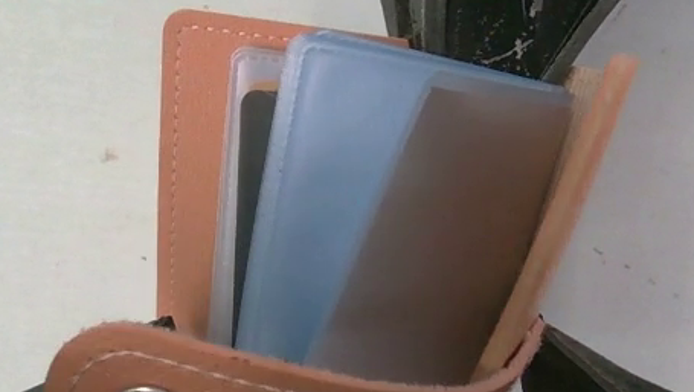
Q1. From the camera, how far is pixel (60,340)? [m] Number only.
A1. 0.224

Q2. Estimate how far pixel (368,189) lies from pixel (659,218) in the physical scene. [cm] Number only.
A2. 22.3

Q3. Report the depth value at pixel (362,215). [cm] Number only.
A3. 10.4

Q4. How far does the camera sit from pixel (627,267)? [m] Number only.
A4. 0.280

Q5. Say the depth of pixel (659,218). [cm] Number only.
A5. 28.3

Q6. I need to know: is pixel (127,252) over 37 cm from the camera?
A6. No.

